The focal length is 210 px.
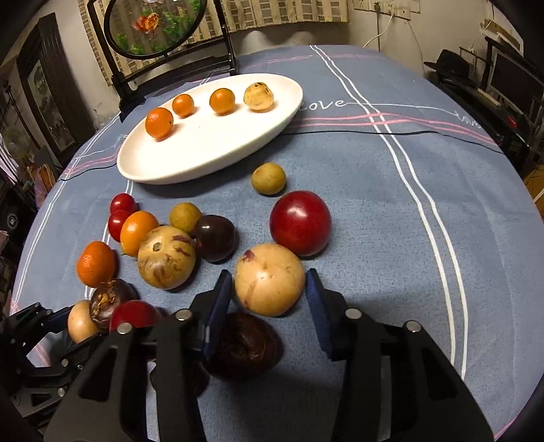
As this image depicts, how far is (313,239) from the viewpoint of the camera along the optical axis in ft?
0.37

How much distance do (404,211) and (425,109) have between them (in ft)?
0.65

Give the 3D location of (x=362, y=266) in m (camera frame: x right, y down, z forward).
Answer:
(0.059, 0.028, 0.121)

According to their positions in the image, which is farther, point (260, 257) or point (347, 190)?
point (347, 190)

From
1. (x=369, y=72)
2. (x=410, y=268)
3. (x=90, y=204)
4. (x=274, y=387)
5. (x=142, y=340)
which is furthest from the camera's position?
(x=369, y=72)

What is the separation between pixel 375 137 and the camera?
18.2 centimetres

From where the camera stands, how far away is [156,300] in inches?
5.16

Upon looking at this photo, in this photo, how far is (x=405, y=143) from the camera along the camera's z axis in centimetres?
17.0

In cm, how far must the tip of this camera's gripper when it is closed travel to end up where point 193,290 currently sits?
5.4

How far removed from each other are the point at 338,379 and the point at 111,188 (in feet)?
1.07

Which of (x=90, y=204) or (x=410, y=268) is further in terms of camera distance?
(x=90, y=204)

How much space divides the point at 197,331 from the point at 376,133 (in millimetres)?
228

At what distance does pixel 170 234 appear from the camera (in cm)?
12.8

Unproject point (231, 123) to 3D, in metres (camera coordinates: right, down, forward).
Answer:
(-0.049, -0.125, 0.242)

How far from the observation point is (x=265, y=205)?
0.16 meters

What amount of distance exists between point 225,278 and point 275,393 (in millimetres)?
73

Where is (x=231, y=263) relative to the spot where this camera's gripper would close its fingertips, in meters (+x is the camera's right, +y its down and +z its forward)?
(-0.027, -0.008, 0.011)

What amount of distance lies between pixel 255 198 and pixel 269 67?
0.39 meters

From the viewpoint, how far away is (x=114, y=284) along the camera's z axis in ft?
0.40

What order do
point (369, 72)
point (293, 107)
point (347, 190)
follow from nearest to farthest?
point (347, 190) < point (293, 107) < point (369, 72)

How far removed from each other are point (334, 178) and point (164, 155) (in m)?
0.21

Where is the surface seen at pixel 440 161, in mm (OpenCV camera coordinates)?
(171, -60, 150)

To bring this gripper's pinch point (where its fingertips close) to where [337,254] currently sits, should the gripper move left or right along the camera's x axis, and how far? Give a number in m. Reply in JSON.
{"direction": "right", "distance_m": 0.043}

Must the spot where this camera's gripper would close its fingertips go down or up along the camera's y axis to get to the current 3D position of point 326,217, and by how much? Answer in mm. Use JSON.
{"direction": "up", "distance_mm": 39}

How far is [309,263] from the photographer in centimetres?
12.9

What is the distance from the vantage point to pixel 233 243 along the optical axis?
0.14 m

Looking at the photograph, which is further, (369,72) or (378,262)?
(369,72)
